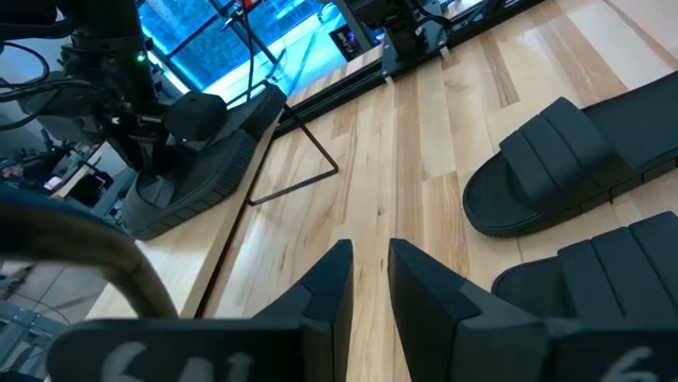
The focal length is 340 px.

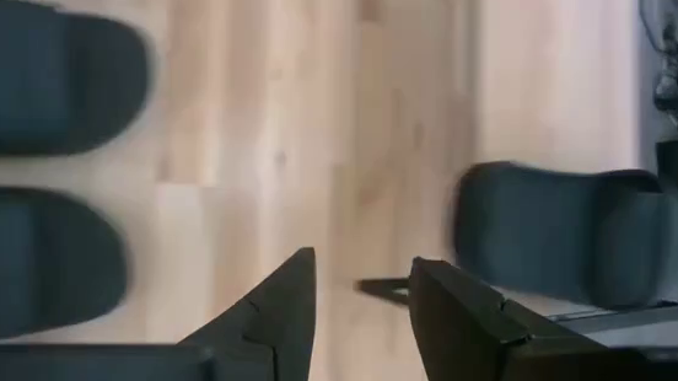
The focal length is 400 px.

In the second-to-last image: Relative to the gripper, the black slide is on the right.
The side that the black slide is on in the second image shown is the left.
